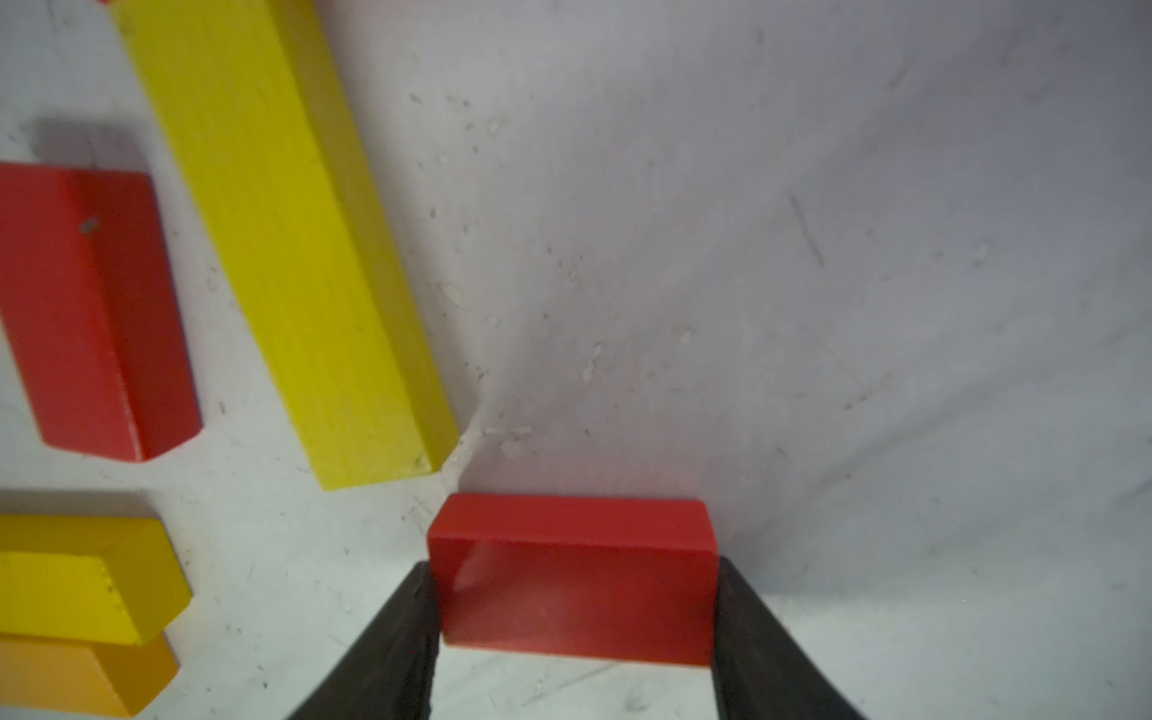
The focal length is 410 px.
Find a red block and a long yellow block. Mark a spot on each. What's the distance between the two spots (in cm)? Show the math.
Red block: at (561, 576), depth ≈ 8.6 cm
Long yellow block: at (234, 61), depth ≈ 6.7 cm
Offset across the image ≈ 10.4 cm
Depth offset = 8.6 - 6.7 = 1.9 cm
Straight-line distance = √(offset across the image² + depth offset²) = √(10.4² + 1.9²) = 10.6 cm
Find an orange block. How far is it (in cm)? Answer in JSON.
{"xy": [93, 678], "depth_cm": 11.9}
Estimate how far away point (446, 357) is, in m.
0.092
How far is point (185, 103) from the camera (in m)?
0.070
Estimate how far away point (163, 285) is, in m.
0.093
